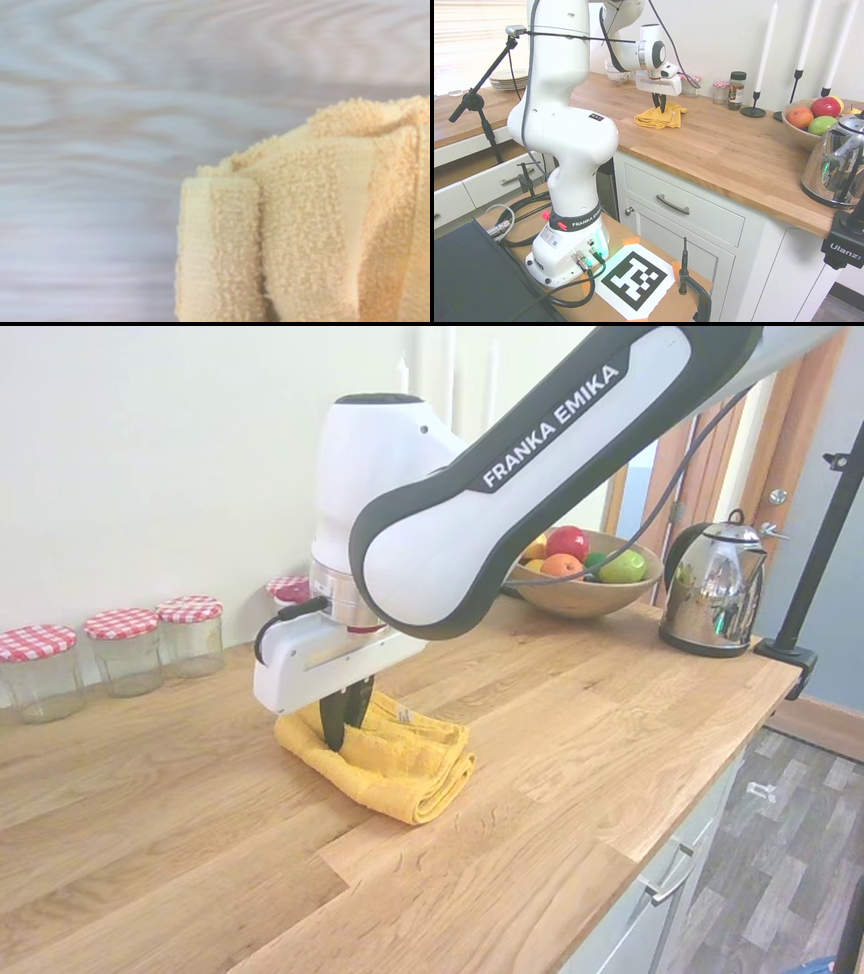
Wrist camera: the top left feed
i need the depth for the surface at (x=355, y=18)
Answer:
Roughly 0.197 meters.
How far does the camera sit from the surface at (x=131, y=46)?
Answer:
Roughly 0.189 meters.
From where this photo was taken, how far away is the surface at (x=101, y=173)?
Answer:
Roughly 0.176 meters.
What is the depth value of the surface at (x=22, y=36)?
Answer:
Roughly 0.188 meters.
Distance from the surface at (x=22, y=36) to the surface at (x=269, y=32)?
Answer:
Roughly 0.115 meters.
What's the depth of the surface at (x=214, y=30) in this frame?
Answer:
Roughly 0.193 meters.
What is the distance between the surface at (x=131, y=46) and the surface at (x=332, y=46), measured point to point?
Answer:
Roughly 0.095 meters.
